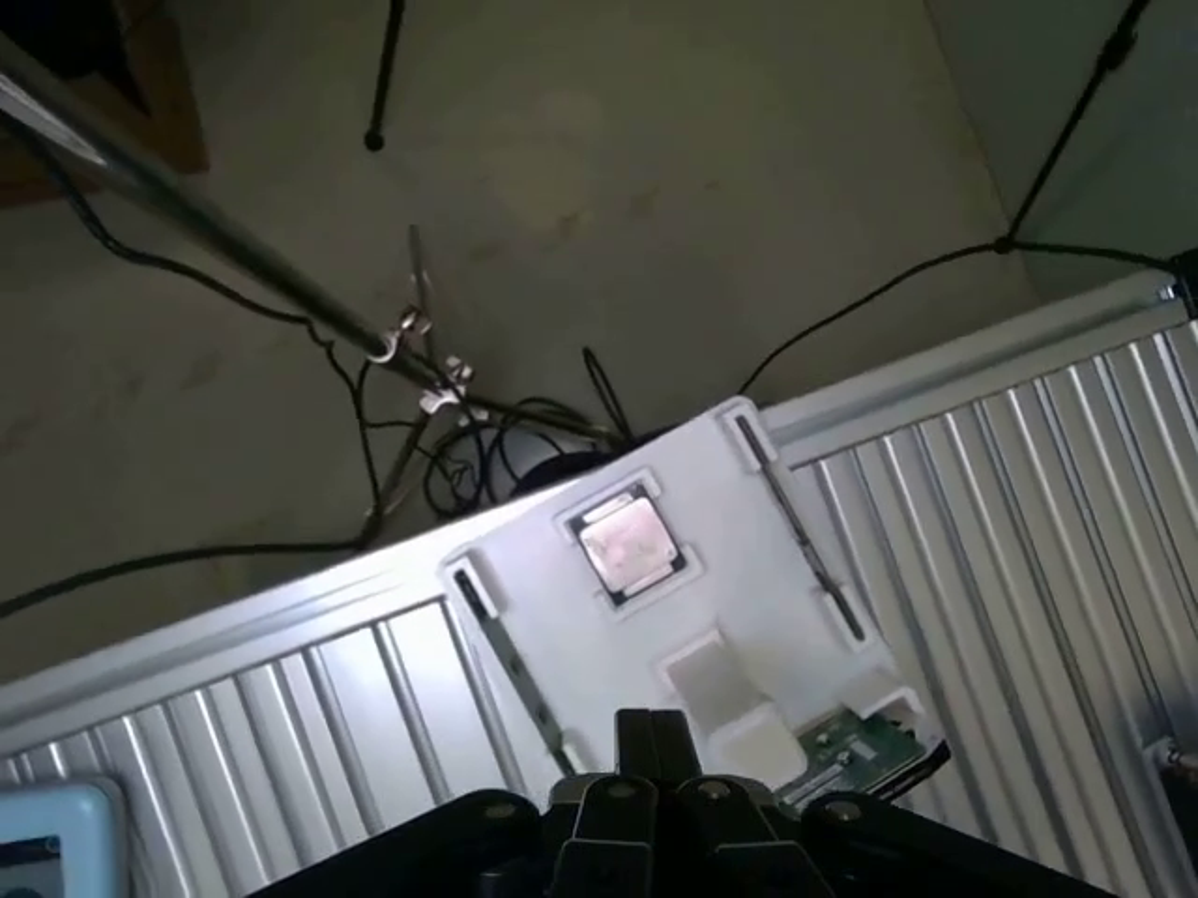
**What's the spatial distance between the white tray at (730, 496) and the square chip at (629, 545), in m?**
I'd say 0.063 m.

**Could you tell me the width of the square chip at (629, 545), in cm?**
I'd estimate 4.4 cm.

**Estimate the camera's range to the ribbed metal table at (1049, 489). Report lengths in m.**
Estimated at 0.424 m.

